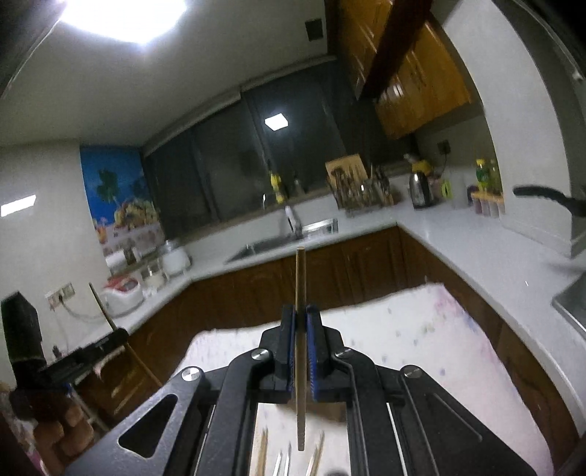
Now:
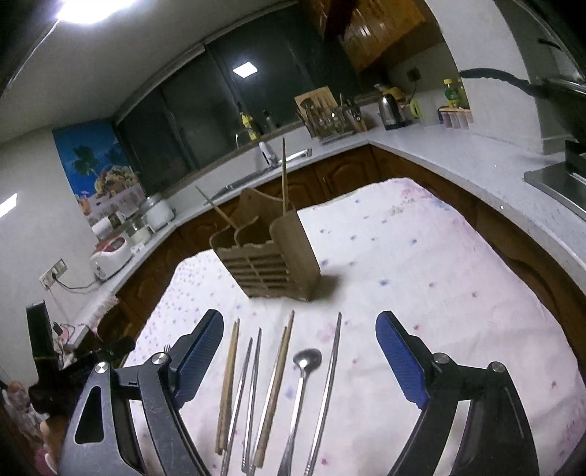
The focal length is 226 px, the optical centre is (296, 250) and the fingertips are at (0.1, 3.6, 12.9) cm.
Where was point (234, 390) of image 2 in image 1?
out of view
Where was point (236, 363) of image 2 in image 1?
[266, 472]
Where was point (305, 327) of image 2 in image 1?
[335, 452]
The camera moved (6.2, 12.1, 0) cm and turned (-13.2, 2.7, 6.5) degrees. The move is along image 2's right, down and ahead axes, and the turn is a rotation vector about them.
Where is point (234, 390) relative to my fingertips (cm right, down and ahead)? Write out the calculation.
In image 1: out of view, so can't triangulate
Depth by eye ≈ 24.3 cm
Right of the camera ≈ -8.0 cm
Down from the camera ≈ 18.1 cm
From the fingertips = (right, down, depth) − fingertips = (-8.0, 18.1, 24.3) − (0.1, 3.6, 12.9) = (-8.1, 14.5, 11.4) cm
Between the fingers? no
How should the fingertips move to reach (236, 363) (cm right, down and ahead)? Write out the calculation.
In image 1: (266, 472)
Lens distortion: too large to triangulate
Depth by eye ≈ 28.4 cm
Right of the camera ≈ -8.6 cm
Down from the camera ≈ 15.9 cm
From the fingertips = (right, down, depth) − fingertips = (-8.6, 15.9, 28.4) − (0.1, 3.6, 12.9) = (-8.7, 12.3, 15.5) cm
Between the fingers? no
